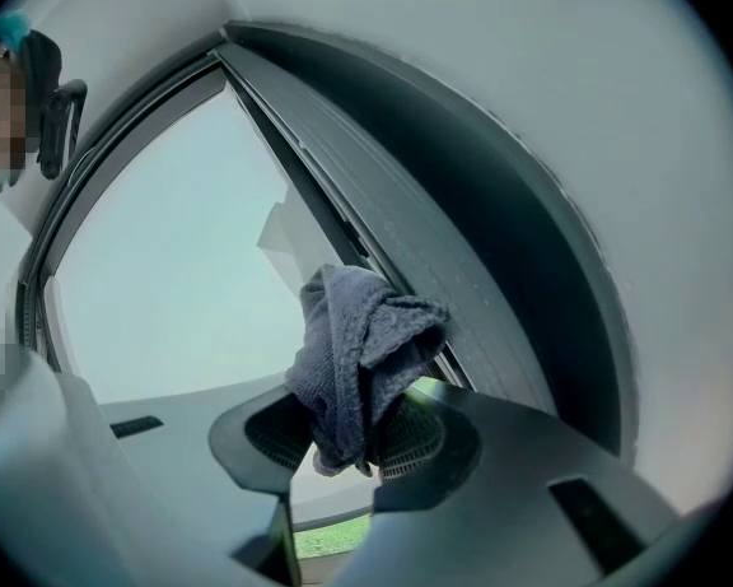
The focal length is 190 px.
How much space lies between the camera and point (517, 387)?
0.235 ft

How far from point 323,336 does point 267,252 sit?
0.595ft

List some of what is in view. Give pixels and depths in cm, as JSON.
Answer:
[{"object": "cloth", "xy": [355, 349], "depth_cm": 7.4}]

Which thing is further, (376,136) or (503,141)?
(376,136)

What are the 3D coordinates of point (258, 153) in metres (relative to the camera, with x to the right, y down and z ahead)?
(-0.165, -0.215, 0.226)

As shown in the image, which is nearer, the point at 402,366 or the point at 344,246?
the point at 402,366

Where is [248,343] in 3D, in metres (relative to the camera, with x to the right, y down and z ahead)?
(-0.154, 0.068, 0.226)

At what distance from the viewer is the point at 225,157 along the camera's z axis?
22.1cm

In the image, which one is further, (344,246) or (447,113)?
(344,246)

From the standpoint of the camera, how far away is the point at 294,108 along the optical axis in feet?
0.276

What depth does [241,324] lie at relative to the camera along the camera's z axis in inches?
8.87

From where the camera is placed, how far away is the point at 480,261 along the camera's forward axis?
0.217ft

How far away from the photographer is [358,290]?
0.271ft

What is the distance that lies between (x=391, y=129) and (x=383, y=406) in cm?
12.4

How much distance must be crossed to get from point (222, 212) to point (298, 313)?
19.2 cm

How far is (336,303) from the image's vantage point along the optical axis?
8.5 cm

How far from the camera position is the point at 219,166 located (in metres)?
0.220

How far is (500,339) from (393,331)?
0.043 meters
